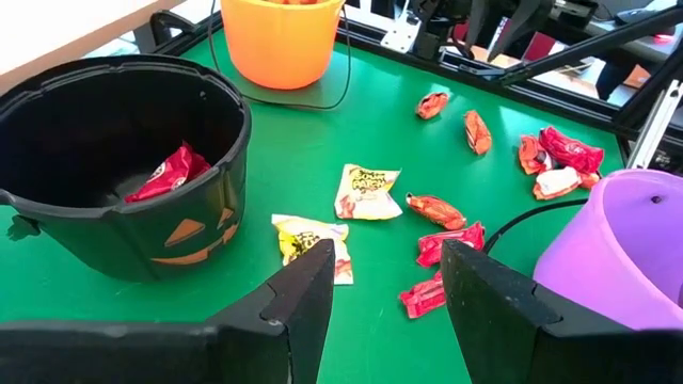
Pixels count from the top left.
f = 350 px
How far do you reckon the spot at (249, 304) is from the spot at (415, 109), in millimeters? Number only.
511
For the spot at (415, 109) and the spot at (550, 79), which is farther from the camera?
spot at (550, 79)
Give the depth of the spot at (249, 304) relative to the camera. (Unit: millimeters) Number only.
66
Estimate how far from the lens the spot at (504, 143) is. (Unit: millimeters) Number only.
523
